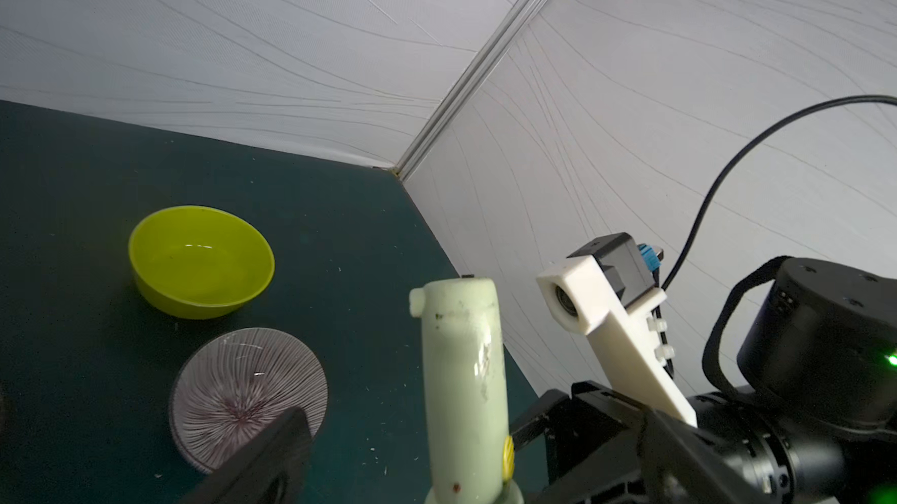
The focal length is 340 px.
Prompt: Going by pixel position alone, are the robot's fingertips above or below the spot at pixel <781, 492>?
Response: Above

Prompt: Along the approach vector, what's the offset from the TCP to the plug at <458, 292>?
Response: Approximately 49 millimetres

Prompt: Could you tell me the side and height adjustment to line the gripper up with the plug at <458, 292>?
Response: 6 millimetres left / 8 millimetres up

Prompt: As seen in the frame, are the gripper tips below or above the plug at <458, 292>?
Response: Below

